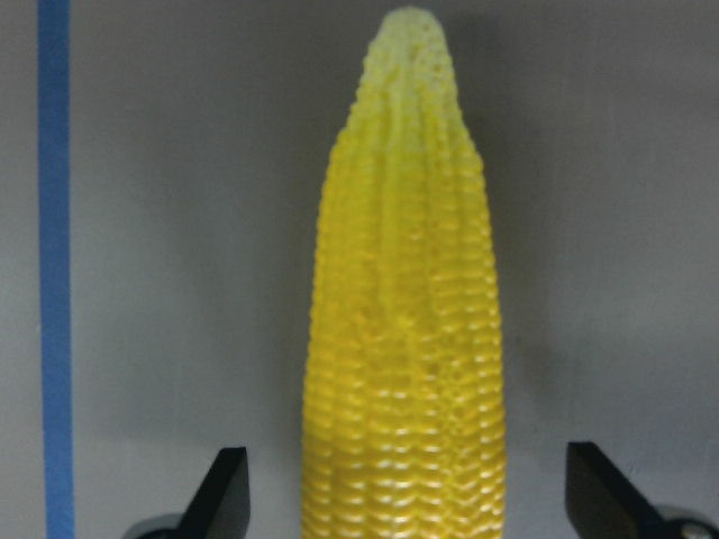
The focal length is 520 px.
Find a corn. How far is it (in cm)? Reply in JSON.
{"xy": [402, 440], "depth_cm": 11.2}
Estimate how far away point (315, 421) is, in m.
0.117
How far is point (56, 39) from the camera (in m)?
0.152
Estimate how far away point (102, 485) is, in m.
0.167
